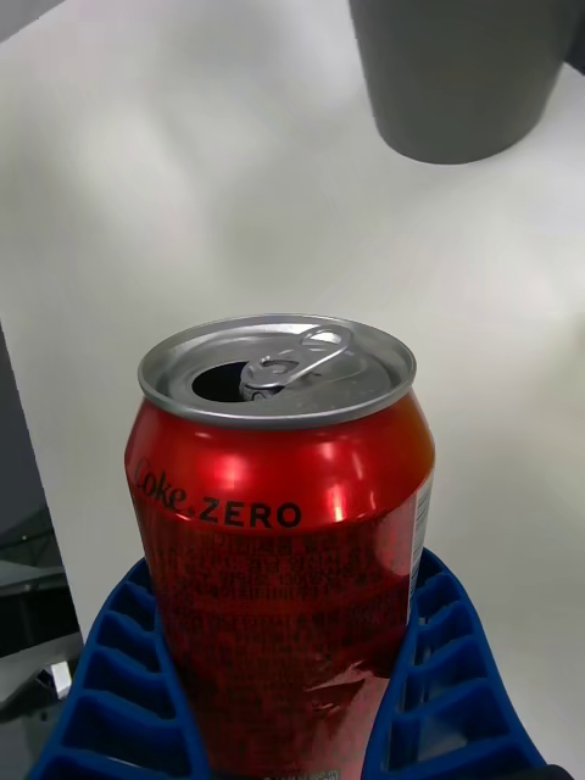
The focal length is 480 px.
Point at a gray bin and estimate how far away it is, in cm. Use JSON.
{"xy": [427, 79], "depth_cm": 36.0}
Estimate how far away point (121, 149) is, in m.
0.581
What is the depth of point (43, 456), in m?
0.451
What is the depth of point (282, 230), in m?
0.474
